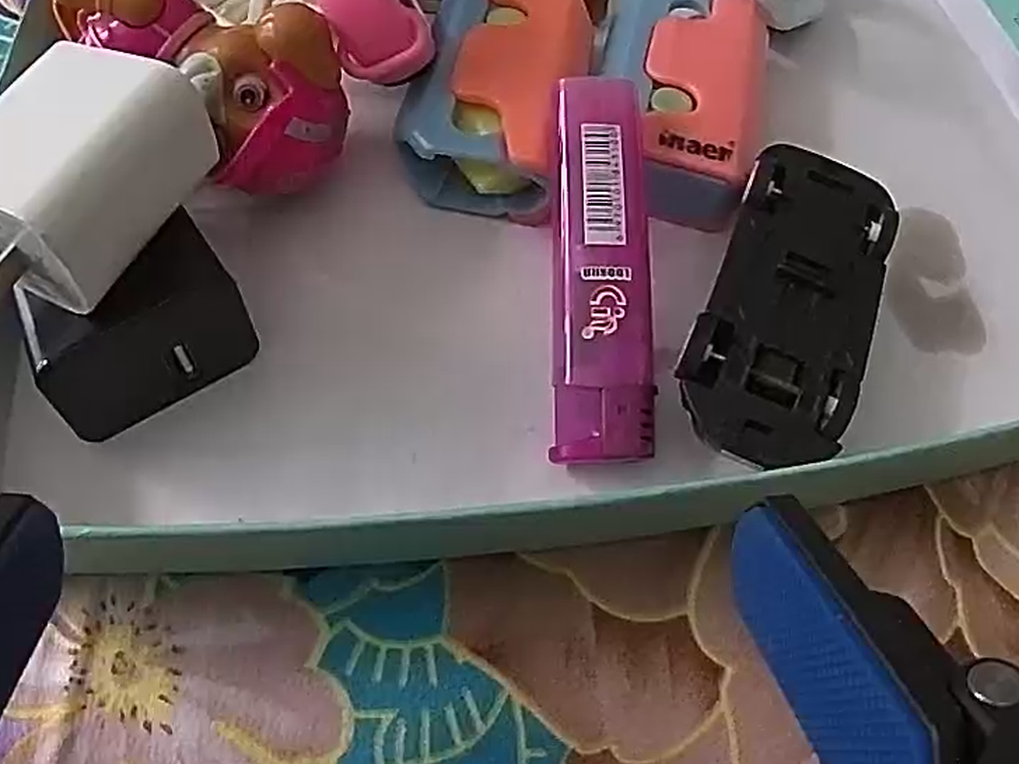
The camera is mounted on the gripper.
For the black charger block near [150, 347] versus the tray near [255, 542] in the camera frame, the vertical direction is up.
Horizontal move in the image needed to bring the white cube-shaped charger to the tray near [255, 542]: right.
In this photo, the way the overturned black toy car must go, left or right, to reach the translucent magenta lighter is left.
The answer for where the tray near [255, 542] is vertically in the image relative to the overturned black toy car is down.
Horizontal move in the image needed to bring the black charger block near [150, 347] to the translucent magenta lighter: right.
